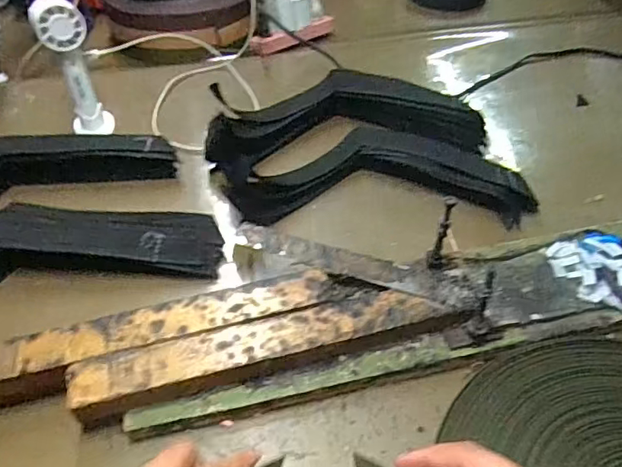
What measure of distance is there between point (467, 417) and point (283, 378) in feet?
0.457

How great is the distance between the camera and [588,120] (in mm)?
718

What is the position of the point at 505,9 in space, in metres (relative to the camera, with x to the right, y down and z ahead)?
(0.452, -0.519, 1.232)

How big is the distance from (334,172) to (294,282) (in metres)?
0.191

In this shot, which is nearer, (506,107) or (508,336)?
(508,336)

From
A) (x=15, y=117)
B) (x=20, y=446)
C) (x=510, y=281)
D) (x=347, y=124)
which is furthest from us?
(x=15, y=117)

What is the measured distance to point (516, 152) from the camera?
2.140ft

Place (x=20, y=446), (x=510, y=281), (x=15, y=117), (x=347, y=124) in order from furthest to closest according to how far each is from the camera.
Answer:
(x=15, y=117)
(x=347, y=124)
(x=510, y=281)
(x=20, y=446)

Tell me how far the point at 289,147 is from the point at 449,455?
442 millimetres

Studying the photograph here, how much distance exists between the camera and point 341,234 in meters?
0.543

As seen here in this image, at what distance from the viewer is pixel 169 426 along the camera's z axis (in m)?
0.401

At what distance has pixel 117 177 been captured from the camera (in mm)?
605

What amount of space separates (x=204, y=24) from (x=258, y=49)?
0.304 ft

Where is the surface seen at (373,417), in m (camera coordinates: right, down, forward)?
(0.049, 0.143, 0.414)

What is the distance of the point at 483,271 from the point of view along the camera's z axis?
48.9 centimetres

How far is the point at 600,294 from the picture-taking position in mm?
462

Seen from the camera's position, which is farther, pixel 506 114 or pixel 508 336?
pixel 506 114

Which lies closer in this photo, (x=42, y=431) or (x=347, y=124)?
(x=42, y=431)

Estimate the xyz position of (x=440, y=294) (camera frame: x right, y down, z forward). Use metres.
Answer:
(0.107, 0.051, 0.442)

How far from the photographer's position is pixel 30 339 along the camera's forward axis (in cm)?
42.0

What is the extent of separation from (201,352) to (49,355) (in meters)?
0.116

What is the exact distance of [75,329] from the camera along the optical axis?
0.430 meters

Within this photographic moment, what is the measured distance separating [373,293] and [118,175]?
33.2 cm
